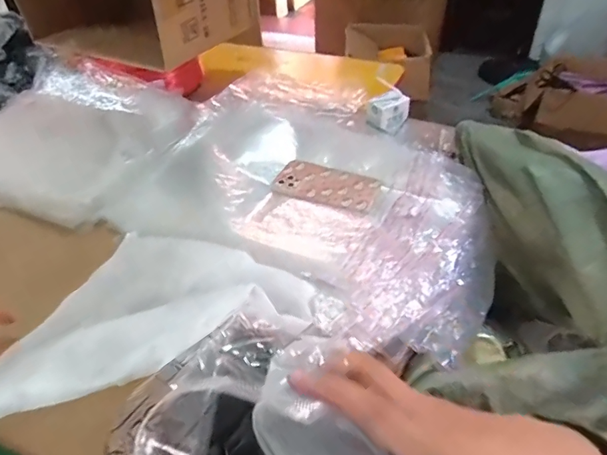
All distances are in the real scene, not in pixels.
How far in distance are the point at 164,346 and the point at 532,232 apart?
0.588 metres

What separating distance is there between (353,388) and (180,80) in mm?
973

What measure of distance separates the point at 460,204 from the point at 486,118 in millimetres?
1483

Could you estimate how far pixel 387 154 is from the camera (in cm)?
68.6

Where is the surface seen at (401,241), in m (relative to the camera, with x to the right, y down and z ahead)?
(0.131, 0.019, 0.602)

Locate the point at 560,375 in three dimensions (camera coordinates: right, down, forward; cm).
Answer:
(29.5, 17.0, 51.6)

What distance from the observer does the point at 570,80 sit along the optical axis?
1.440 metres

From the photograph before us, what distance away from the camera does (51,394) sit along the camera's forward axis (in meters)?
0.385

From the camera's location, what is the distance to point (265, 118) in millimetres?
816

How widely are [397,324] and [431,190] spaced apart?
235mm

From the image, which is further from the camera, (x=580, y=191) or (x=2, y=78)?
(x=2, y=78)

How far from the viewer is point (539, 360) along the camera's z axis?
1.694 feet

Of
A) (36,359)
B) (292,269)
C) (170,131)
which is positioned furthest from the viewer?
(170,131)

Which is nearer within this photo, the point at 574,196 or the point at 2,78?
the point at 574,196

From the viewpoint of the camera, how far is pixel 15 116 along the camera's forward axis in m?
0.877

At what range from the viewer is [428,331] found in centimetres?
53.9

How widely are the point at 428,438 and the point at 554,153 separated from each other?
1.889 feet

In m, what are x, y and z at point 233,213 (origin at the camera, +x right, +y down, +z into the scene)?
(-0.098, -0.020, 0.635)

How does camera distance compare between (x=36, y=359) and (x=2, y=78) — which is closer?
(x=36, y=359)

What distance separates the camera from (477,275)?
60.9 centimetres

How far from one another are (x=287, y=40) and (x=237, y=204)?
1.865m

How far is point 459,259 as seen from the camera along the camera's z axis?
0.603m

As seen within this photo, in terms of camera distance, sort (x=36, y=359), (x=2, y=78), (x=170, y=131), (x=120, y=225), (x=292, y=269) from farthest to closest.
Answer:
(x=2, y=78) → (x=170, y=131) → (x=120, y=225) → (x=292, y=269) → (x=36, y=359)
